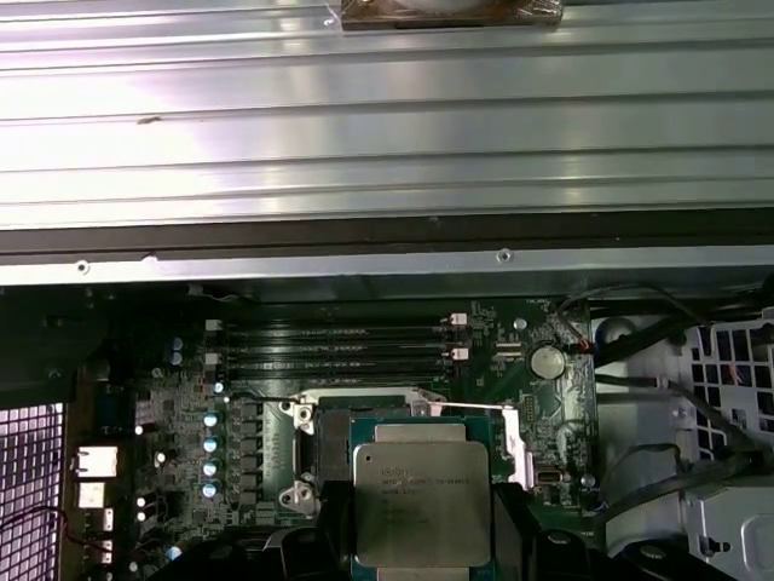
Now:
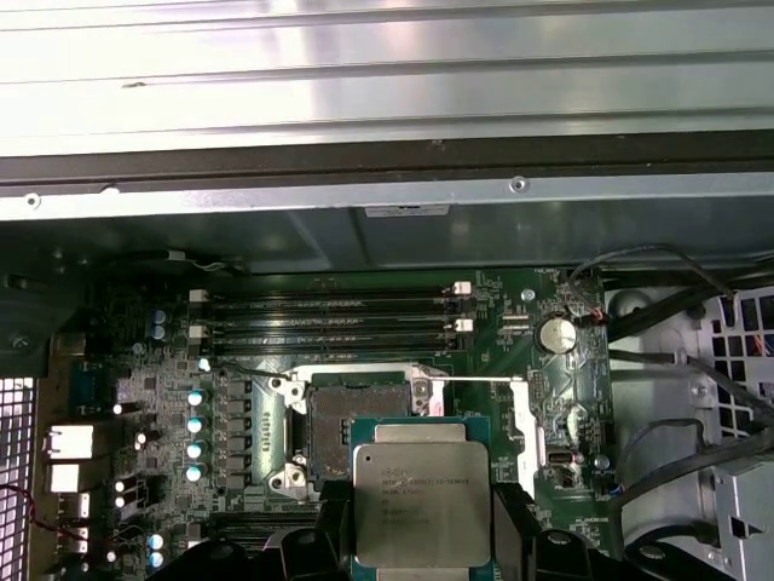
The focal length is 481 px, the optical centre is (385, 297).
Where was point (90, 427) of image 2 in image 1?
[114, 448]
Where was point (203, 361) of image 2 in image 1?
[218, 385]
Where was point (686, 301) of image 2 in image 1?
[667, 331]
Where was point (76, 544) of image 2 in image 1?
[101, 555]
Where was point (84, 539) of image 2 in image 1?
[108, 551]
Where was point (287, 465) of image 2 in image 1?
[296, 482]
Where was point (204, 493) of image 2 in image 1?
[219, 507]
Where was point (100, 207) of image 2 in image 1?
[142, 272]
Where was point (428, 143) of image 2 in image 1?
[426, 219]
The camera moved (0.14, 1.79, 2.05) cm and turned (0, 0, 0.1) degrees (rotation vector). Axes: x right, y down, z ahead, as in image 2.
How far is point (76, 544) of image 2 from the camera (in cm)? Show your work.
In image 1: (101, 555)
Lens distortion: small
With the camera's turn undone = (101, 555) rotated by (0, 0, -0.1) degrees = (101, 555)
Parallax in x = 101 - 76 = 25 px
Pixels from centre = 101 - 385 = -284 px
Depth = (focal length * move right - pixels from centre * move ahead) / parallax = (481 * 0.14 - (-284) * 2.05) / 25 = (67.34 - (-582.2)) / 25 = 649.54 / 25 = 26.0 cm
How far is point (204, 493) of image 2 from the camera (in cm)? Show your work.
In image 1: (219, 507)
Lens distortion: small
With the camera's turn undone = (219, 507) rotated by (0, 0, -0.1) degrees = (219, 507)
Parallax in x = 219 - 204 = 15 px
Pixels from centre = 219 - 385 = -166 px
Depth = (focal length * move right - pixels from centre * move ahead) / parallax = (481 * 0.14 - (-166) * 2.05) / 15 = (67.34 - (-340.3)) / 15 = 407.64 / 15 = 27.2 cm
